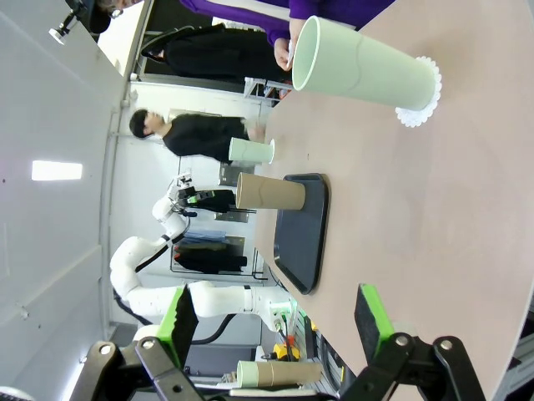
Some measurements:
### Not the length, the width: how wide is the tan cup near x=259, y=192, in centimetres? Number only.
7.0

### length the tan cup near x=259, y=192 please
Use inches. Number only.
6.3

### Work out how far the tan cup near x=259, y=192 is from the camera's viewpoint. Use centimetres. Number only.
68.8

